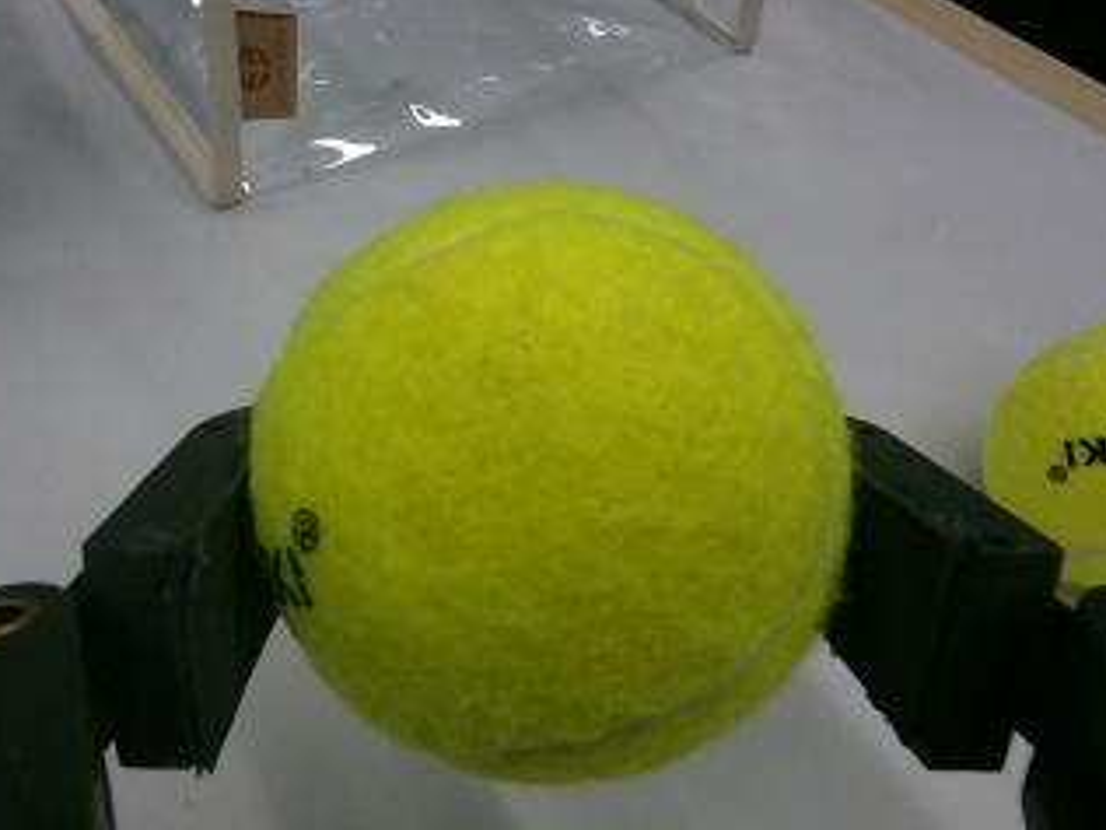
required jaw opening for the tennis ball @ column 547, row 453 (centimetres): 5.8
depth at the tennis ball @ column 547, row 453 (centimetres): 6.3
